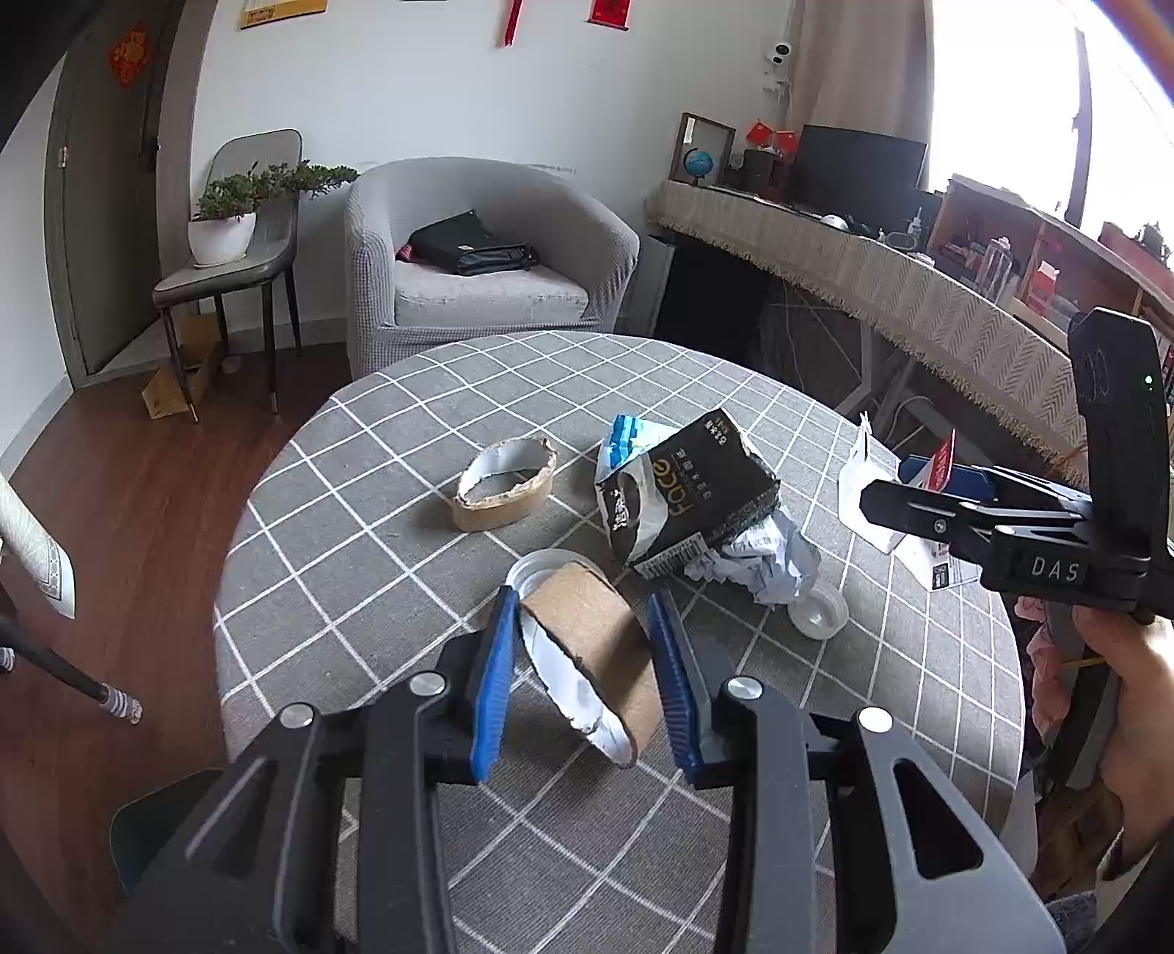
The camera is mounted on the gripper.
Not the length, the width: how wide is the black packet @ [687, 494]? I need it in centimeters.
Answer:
roughly 7 centimeters
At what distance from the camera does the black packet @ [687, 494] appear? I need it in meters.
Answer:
roughly 0.19 meters
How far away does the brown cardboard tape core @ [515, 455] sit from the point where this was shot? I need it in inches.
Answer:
roughly 9 inches
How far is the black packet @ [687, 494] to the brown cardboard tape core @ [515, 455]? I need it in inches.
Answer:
roughly 4 inches
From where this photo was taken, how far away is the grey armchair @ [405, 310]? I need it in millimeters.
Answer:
roughly 873 millimeters
